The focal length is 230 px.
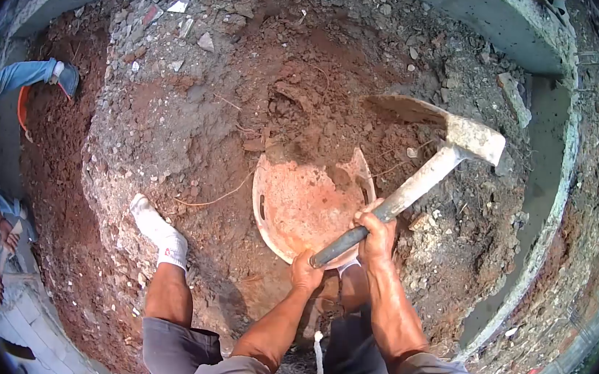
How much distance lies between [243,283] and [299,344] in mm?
316

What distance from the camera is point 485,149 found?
0.198 metres

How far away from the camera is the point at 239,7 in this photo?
0.383 m

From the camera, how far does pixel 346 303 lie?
0.572m

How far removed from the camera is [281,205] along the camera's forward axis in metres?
0.819

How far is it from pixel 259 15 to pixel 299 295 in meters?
0.683

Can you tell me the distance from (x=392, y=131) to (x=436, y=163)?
1.381 ft

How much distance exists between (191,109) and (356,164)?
1.826ft

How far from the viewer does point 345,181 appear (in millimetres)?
604

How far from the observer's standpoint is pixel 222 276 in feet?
2.511

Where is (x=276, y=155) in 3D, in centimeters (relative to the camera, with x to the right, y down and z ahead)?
(-7.7, -10.9, 76.5)

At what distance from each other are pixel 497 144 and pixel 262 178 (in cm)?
68.3

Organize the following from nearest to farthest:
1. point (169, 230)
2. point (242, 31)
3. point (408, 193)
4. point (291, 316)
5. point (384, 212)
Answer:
1. point (408, 193)
2. point (384, 212)
3. point (291, 316)
4. point (242, 31)
5. point (169, 230)

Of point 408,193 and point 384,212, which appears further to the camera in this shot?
point 384,212

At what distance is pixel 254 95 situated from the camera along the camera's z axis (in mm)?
613

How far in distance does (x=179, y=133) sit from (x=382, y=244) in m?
0.506

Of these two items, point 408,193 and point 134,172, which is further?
point 134,172

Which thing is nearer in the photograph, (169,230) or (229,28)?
(229,28)

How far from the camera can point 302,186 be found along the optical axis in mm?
823

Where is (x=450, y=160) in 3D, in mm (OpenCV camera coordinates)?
(205, -34, 255)

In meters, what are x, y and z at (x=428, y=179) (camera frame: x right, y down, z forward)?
(0.185, -0.009, 0.285)

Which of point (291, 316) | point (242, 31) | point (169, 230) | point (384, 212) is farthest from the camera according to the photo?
point (169, 230)

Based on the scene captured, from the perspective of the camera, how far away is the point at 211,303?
2.333 ft
